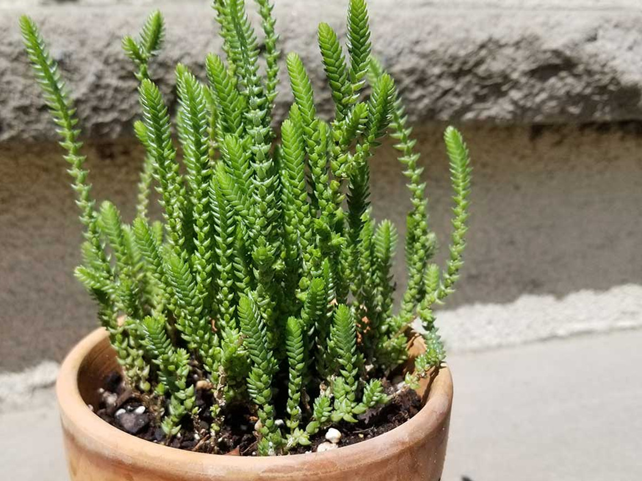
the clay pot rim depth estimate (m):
0.29
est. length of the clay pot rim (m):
0.10
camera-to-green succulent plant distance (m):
0.30
